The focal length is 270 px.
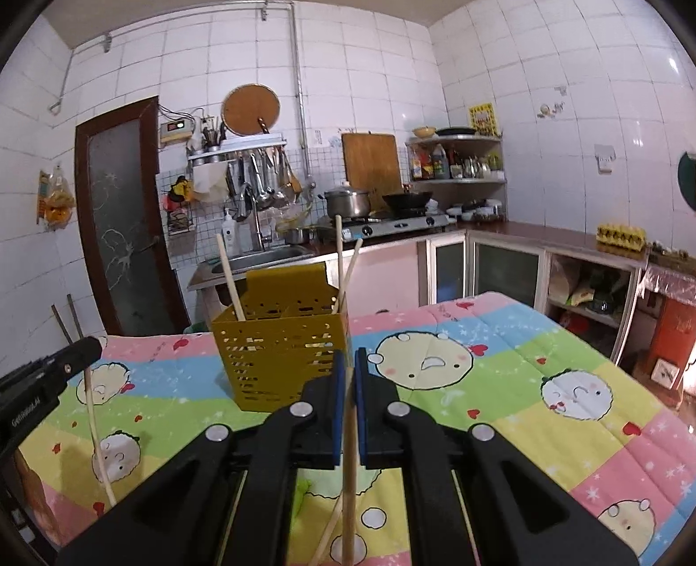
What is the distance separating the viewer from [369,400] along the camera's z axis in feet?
0.279

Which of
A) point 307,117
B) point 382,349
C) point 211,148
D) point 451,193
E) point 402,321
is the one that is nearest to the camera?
point 382,349

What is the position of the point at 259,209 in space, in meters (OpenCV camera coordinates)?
(-0.510, -0.420, 1.477)

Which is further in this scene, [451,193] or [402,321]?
[451,193]

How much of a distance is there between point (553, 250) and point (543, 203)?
698 mm

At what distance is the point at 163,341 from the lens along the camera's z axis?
1.628 ft

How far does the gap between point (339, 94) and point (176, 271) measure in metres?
1.602

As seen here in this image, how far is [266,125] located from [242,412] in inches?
64.93

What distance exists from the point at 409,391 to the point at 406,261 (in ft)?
3.944

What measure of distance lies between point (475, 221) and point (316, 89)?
4.751 ft

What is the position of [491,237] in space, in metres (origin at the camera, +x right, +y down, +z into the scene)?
(0.809, -0.255, 1.380)

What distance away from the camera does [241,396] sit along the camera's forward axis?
30.7cm

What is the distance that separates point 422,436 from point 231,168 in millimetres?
1648

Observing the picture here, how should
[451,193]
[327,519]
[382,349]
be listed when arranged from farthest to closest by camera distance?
[451,193], [382,349], [327,519]

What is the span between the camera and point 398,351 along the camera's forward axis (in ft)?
1.312

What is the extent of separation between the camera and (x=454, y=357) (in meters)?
0.358

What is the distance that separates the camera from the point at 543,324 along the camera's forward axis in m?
0.364

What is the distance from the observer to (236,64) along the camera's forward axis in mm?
1243

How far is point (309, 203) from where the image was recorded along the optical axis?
165.4cm

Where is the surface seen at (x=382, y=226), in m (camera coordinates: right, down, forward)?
(0.179, -0.291, 1.383)

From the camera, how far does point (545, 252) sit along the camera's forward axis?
1.073m

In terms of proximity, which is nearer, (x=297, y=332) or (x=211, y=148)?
(x=297, y=332)

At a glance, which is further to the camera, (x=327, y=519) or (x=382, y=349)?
(x=382, y=349)
